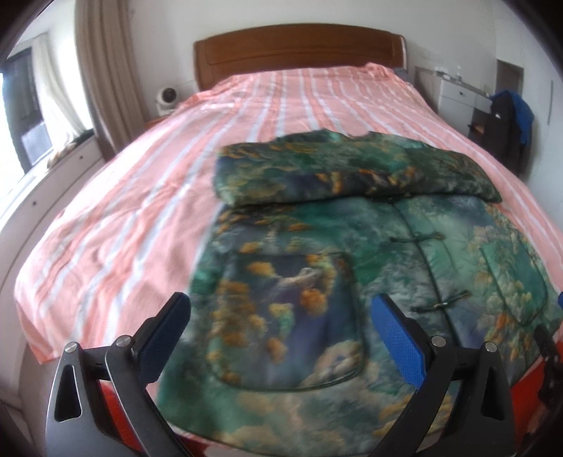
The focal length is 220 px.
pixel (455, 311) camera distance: 17 centimetres
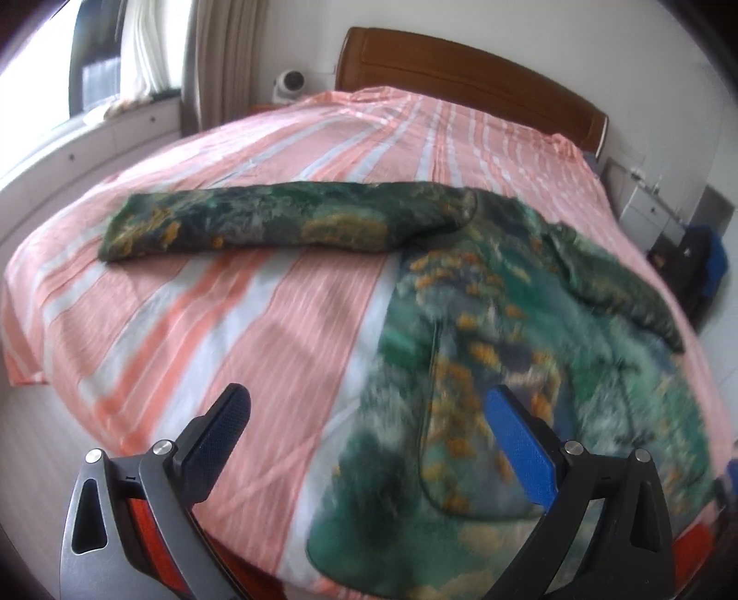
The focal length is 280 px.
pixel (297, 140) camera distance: 56 centimetres
